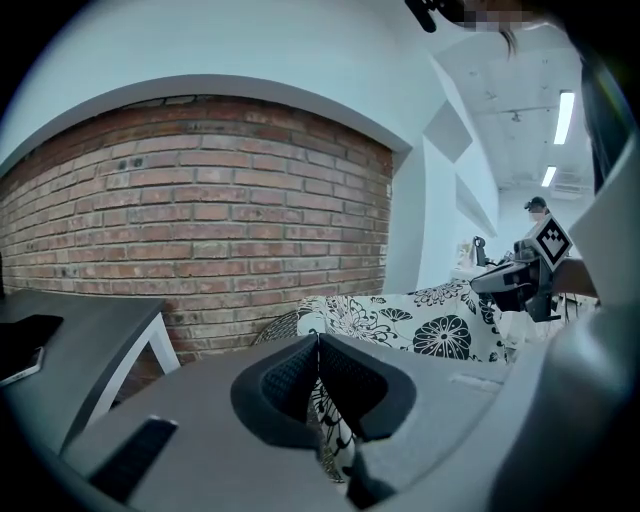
Looking at this photo, would you say the spot at pixel (435, 233) is nearer to the camera than the spot at pixel (255, 183)?
no
Estimate depth: the spot at pixel (220, 295).
around 45.3 centimetres
What depth does the camera see the spot at pixel (308, 219) at?
around 55.1 centimetres
If I'm looking through this camera, how far away is the spot at pixel (216, 335)?
around 45.9 centimetres
Looking at this photo, is the spot at pixel (431, 314) farther from the camera than the spot at pixel (197, 327)?
no
Please compute the straight-line distance between the spot at pixel (220, 295) and the spot at pixel (435, 233).
around 95.5 centimetres
